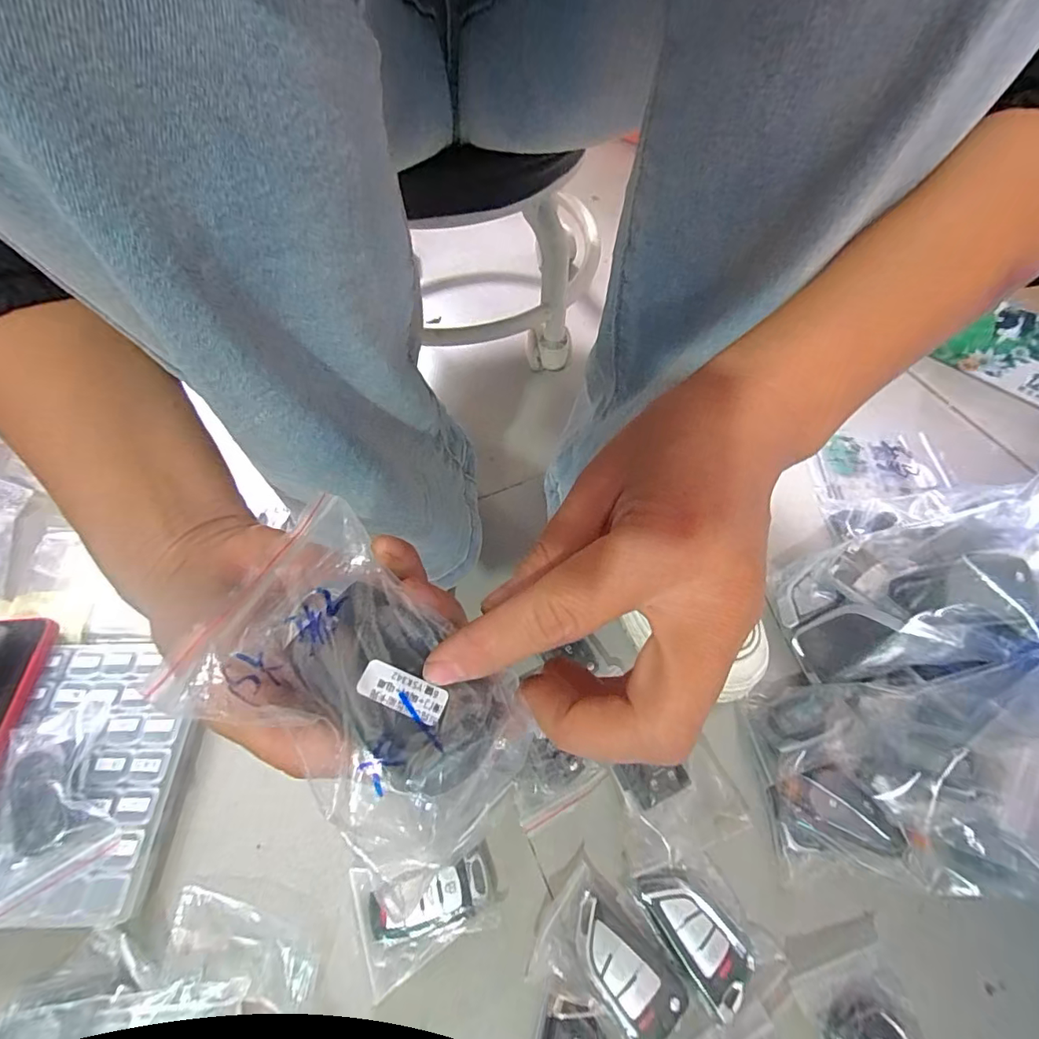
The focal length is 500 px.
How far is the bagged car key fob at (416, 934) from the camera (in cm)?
31.1
